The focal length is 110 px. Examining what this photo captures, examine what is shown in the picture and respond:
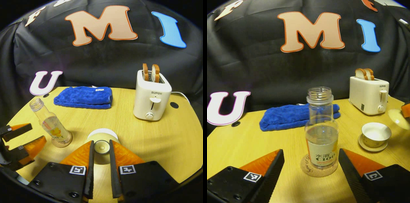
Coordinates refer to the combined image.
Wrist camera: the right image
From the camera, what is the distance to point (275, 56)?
44.8 cm

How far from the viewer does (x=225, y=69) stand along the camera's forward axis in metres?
0.406

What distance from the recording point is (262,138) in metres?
0.306

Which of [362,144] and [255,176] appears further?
[362,144]

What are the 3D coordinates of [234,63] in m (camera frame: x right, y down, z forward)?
(-0.384, -0.232, 0.408)

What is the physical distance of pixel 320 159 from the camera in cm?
16.5

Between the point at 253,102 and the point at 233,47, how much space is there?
1.239 ft

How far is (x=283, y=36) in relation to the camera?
404 millimetres

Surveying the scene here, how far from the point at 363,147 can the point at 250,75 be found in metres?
0.579

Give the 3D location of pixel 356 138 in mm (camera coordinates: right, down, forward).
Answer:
(144, 123, 270)

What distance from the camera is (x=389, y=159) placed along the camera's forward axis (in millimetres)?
161

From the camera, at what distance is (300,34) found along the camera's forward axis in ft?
1.217

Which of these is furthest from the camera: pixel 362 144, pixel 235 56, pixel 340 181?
pixel 235 56

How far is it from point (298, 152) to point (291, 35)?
53.2 cm

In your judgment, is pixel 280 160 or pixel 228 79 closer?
pixel 280 160

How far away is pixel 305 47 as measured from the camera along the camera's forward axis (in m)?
0.439

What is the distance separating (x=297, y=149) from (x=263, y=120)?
0.602 feet

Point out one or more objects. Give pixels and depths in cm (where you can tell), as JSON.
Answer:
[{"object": "clear plastic water bottle", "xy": [321, 131]}, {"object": "smooth boxy white toaster", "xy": [369, 95], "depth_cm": 35.7}, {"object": "glossy white teacup", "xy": [376, 134], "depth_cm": 21.8}, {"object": "round cork coaster", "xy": [315, 172], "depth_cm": 16.8}, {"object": "folded blue terry towel", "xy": [294, 116], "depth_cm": 38.4}]
